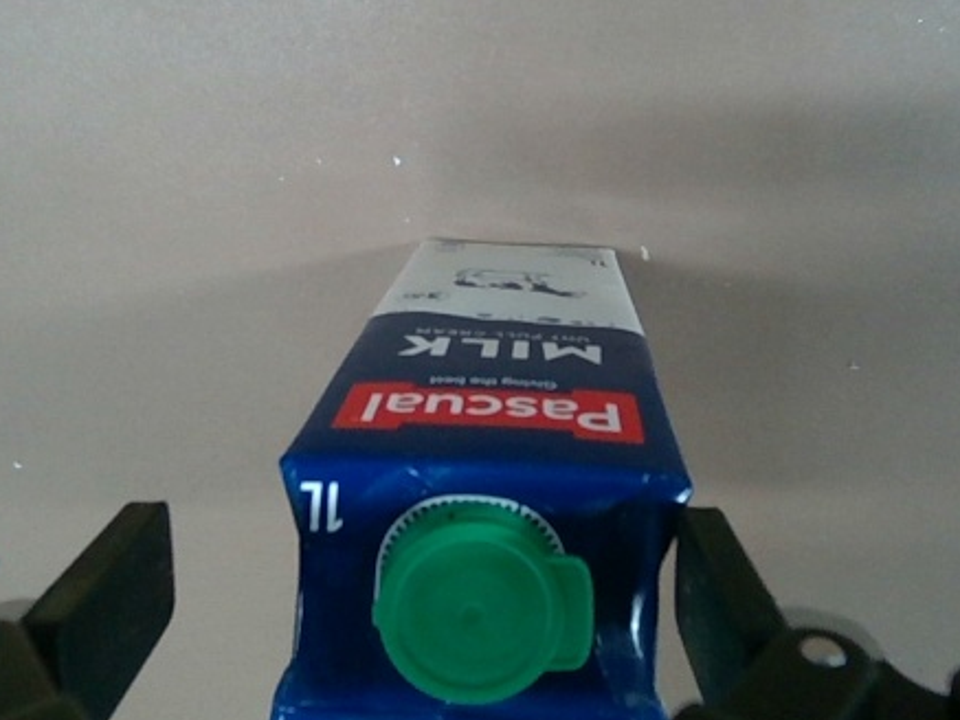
(1) What's the camera's distance to the green cap, in centimeters? Digits only.
Solution: 13.6
(2) Determine whether the green cap is wider than 7.8cm. Answer yes or no.
Solution: no
